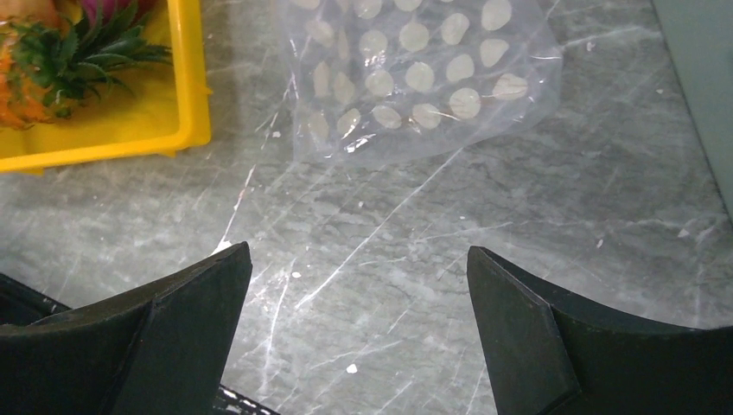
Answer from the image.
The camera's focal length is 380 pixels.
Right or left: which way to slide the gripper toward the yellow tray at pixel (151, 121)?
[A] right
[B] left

B

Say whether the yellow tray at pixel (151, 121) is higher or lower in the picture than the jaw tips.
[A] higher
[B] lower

A

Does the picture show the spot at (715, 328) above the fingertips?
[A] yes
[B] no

B

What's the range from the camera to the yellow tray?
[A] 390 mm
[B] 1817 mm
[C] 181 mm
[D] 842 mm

A

